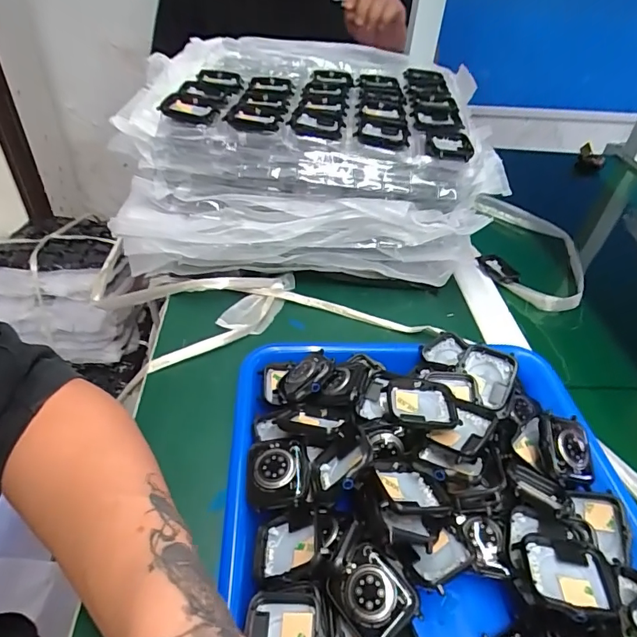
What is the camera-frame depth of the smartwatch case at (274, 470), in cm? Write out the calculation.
Opposite edges: (279, 439), (278, 509)
Actual size parallel to the image plane ≈ 4.2 cm
Size in the image = √((279 − 278)² + (509 − 439)²) = 70 px
Focal length ≈ 460 px
Distance = focal length × actual size / size in the image = 460 × 4.2 / 70 = 27.6 cm
